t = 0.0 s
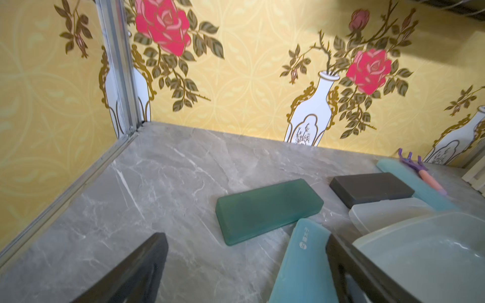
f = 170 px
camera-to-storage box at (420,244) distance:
29.8 cm.
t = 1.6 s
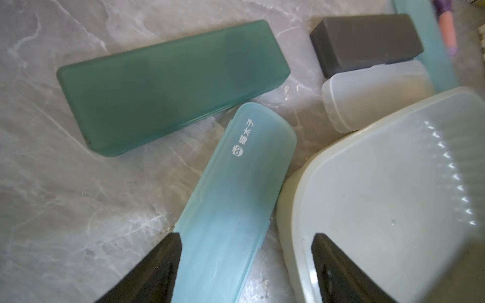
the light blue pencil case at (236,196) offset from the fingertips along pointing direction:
5.4 cm.
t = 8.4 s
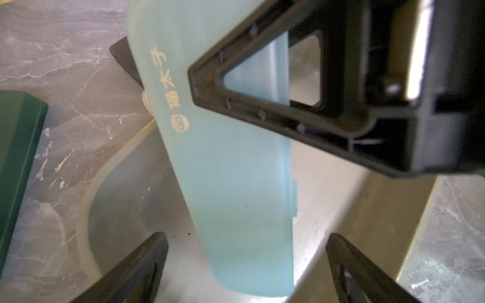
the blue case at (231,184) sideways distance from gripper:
Left by 0.8 cm.
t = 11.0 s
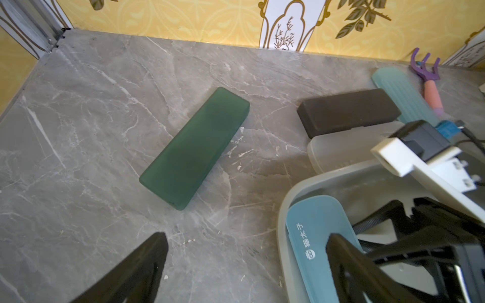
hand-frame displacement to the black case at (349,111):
Right by 19.7 cm; up by 0.1 cm; forward by 24.6 cm.
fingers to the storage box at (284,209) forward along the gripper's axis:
7.6 cm.
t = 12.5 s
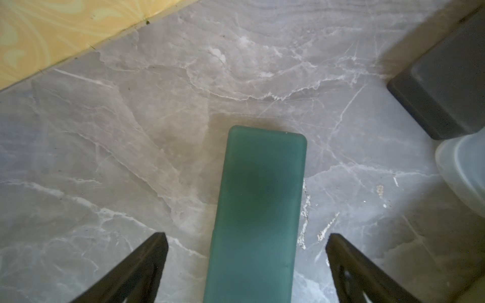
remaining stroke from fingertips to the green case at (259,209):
4.1 cm.
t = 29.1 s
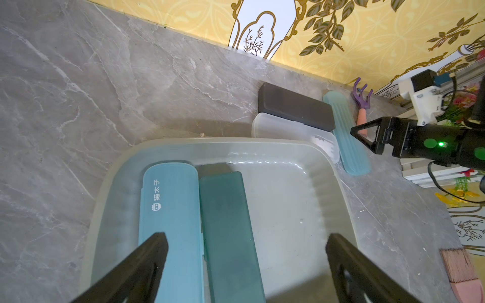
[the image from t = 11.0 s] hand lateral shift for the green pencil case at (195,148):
Left by 7.1 cm.
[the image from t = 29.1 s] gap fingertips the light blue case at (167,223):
16.6 cm.
